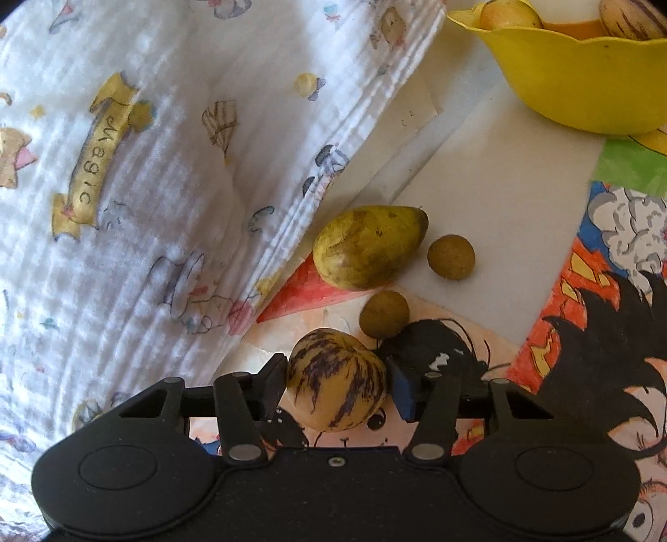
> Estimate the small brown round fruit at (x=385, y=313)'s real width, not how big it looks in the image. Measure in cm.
3.0 cm
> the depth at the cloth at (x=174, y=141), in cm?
10.9 cm
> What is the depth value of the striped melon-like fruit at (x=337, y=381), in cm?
11.6 cm
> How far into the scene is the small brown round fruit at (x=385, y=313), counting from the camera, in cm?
17.1 cm
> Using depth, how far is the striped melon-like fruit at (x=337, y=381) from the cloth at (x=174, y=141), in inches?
4.7 in
